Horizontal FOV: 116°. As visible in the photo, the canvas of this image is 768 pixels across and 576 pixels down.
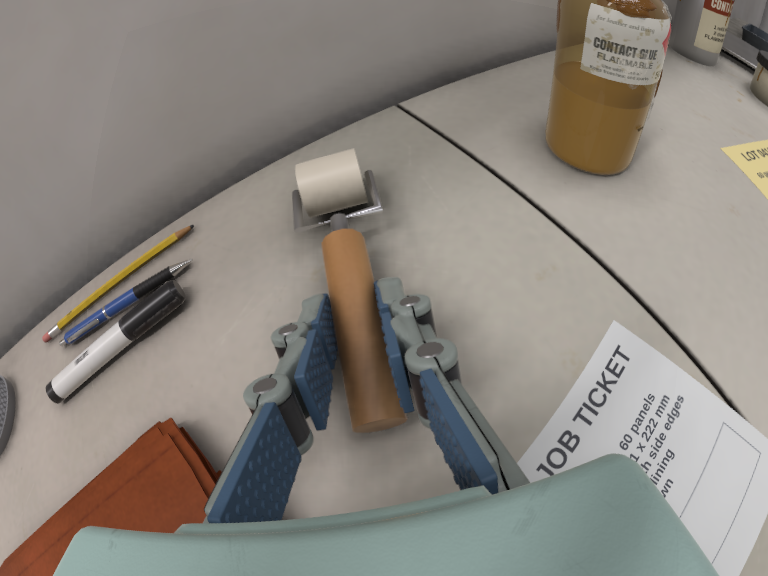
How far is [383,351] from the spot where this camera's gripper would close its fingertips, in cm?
1.7

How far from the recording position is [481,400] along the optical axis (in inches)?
6.70

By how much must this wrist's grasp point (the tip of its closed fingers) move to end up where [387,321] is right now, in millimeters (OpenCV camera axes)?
(14, -5, -30)

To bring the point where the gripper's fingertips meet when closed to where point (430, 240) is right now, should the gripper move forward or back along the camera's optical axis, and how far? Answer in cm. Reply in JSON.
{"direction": "forward", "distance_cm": 5.7}

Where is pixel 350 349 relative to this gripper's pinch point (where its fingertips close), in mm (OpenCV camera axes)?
(-2, 9, -7)

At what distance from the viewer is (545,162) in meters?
0.251

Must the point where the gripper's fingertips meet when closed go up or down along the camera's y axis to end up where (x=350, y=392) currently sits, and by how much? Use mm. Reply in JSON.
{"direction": "down", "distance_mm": 27}

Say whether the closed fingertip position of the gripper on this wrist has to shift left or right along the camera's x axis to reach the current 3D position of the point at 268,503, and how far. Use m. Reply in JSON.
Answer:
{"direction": "left", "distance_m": 0.017}

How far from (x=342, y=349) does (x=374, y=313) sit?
0.073 feet

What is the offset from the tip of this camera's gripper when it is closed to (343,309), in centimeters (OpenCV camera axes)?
(-0.6, -0.8, 0.4)

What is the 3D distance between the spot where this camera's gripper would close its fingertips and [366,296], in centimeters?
1.6

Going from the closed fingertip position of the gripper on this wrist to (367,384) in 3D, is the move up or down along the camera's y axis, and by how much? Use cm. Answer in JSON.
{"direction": "down", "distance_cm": 2.2}

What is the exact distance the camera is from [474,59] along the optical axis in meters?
0.346

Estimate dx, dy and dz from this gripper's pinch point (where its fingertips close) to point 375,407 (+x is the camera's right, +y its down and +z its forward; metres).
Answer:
(0.009, 0.031, -0.022)

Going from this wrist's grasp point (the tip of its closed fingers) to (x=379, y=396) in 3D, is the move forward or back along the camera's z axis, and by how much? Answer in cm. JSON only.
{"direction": "back", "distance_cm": 1.9}

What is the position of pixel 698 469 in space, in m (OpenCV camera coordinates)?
(0.156, 0.090, 0.127)

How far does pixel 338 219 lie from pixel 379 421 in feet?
0.373

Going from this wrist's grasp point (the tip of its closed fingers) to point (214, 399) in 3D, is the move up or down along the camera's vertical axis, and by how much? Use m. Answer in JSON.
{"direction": "down", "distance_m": 0.044}

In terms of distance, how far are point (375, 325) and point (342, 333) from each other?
15mm

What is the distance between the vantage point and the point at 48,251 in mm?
236
